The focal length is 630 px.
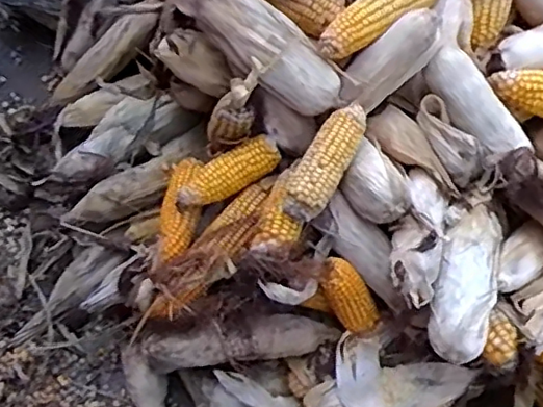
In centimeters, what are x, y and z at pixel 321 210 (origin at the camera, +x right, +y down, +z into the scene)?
(5.0, 0.7, 61.7)

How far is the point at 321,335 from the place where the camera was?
2.268 ft

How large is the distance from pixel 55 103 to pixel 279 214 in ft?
1.340

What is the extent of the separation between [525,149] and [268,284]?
29.0 cm

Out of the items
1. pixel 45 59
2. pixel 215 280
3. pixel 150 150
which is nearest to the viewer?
pixel 215 280

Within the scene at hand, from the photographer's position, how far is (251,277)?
2.050 feet

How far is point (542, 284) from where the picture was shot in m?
0.635

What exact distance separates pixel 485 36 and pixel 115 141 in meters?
0.453

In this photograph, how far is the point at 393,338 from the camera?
2.252 feet

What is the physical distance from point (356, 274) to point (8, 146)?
515 millimetres

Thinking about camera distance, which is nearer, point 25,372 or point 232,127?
point 232,127

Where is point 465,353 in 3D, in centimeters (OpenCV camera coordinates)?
(17.9, 13.8, 58.2)

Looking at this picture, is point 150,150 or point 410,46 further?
point 150,150

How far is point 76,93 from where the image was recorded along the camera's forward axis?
0.851 m

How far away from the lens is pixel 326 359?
688 millimetres

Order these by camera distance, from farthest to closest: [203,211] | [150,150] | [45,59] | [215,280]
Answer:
[45,59] → [150,150] → [203,211] → [215,280]

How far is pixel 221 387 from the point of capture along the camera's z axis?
68.8 cm

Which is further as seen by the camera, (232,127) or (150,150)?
(150,150)

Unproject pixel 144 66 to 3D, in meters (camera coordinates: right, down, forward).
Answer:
(-0.173, -0.186, 0.843)

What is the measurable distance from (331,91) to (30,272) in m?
0.442

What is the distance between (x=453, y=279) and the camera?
60.4 cm

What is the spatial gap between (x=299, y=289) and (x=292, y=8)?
0.305 m

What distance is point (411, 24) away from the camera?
641 mm
